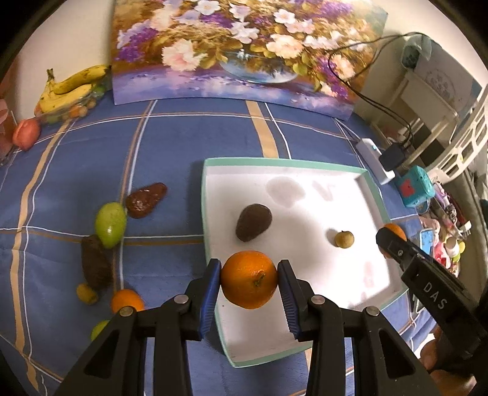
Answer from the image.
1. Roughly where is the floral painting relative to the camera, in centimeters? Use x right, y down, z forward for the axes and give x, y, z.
[-2.7, -31.0, 26.4]
